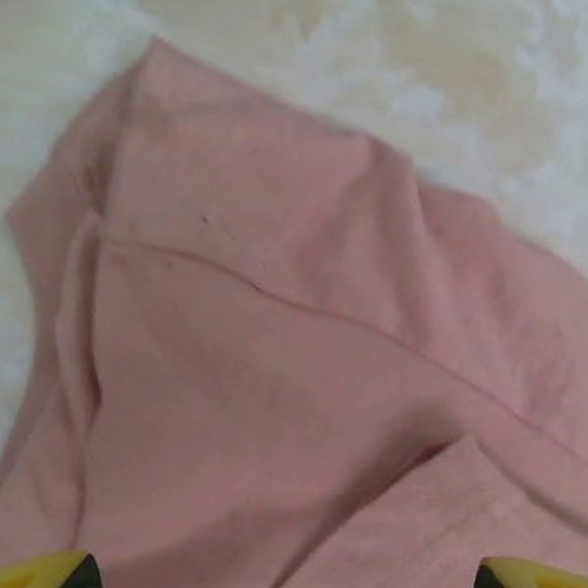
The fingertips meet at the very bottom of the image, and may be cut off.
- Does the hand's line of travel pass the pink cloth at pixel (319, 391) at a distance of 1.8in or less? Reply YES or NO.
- YES
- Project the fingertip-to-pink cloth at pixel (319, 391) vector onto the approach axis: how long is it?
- About 3.9in.
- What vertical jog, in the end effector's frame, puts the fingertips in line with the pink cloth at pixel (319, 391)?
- Down 0.9in.
